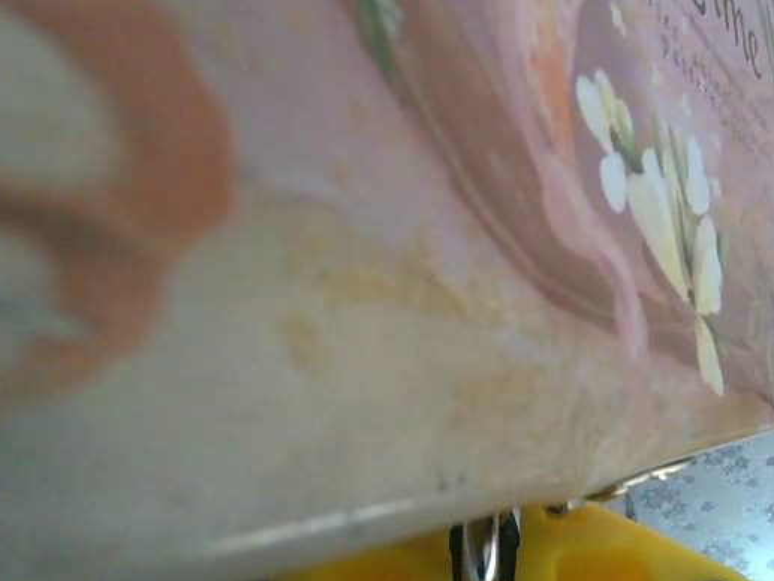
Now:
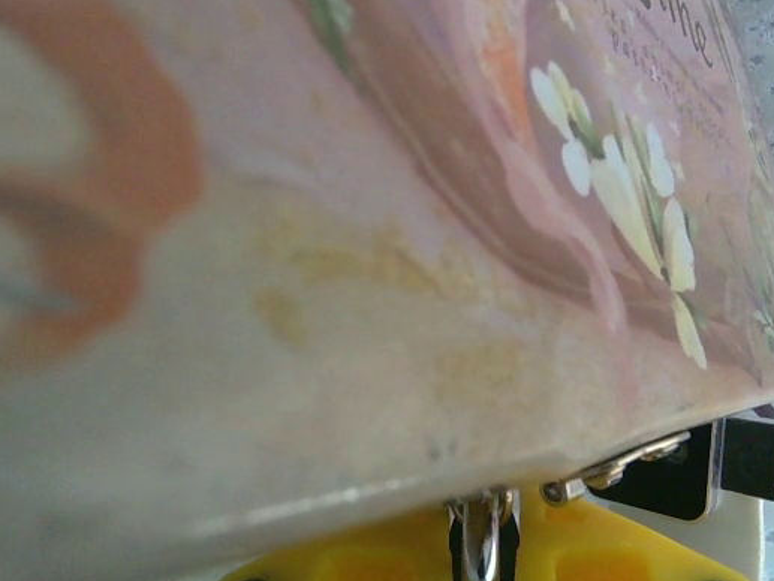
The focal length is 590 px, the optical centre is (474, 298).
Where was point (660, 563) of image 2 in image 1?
on the gripper
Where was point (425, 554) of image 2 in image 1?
on the gripper
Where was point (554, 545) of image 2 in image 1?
on the gripper
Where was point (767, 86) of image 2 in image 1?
out of view
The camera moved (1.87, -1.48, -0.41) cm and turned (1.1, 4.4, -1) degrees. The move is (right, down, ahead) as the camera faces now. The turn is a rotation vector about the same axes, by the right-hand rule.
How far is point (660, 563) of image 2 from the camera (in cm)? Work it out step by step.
Match in image 1: it moves with the camera, so can't triangulate
Depth by eye ≈ 6.8 cm
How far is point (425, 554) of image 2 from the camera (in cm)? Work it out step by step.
Match in image 1: it moves with the camera, so can't triangulate
Depth by eye ≈ 6.9 cm
